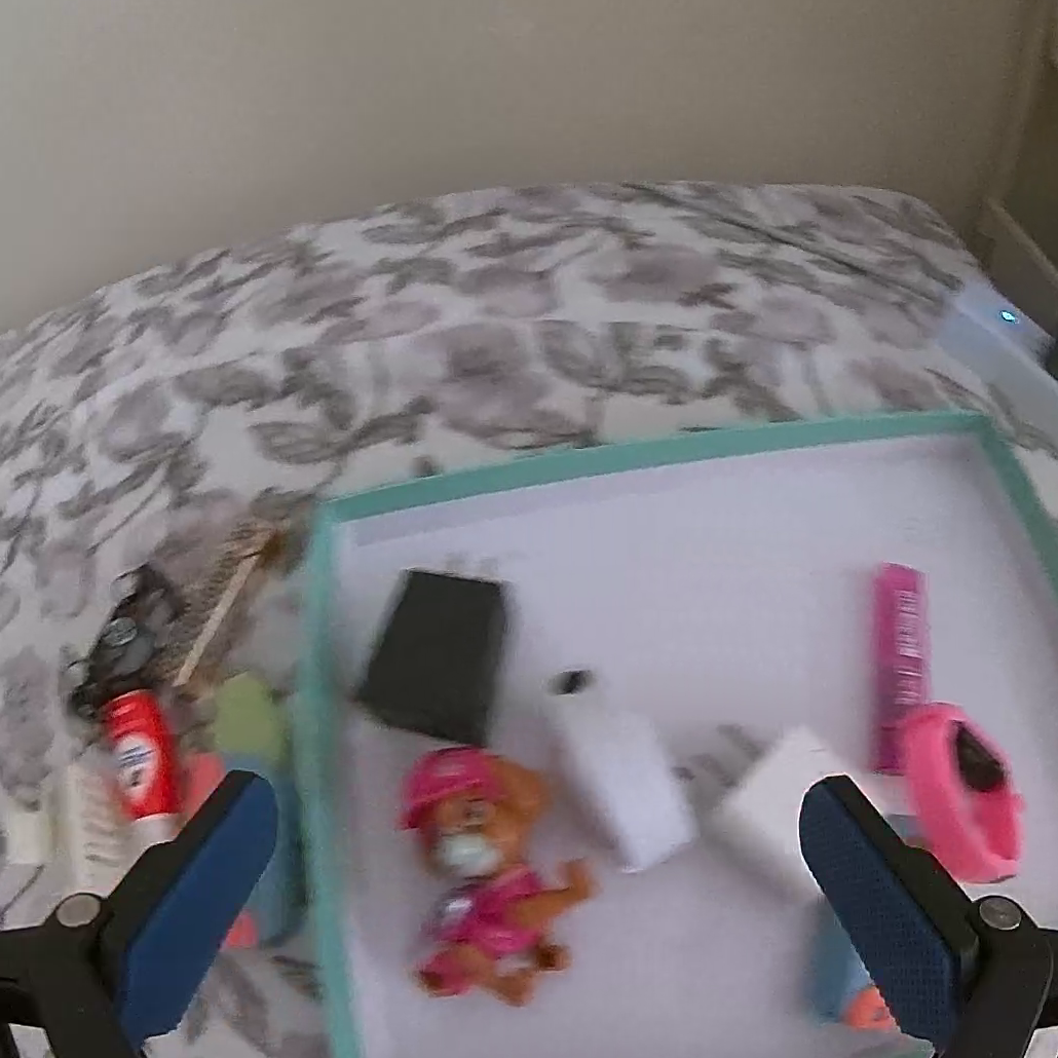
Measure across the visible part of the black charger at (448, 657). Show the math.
Actual size ~ 4.3 cm
Endpoints: (374, 642), (502, 668)
Size in pixels = sqrt((502 - 374)**2 + (668 - 642)**2) = 131 px
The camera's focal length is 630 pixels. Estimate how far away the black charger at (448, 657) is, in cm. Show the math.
Depth = focal length * actual size / size in pixels = 630 * 4.3 / 131 = 20.7 cm
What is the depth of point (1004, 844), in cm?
15.2
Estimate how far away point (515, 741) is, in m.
0.210
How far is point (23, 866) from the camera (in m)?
0.201
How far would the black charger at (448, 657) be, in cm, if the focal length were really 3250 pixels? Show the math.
Depth = focal length * actual size / size in pixels = 3250 * 4.3 / 131 = 106.7 cm
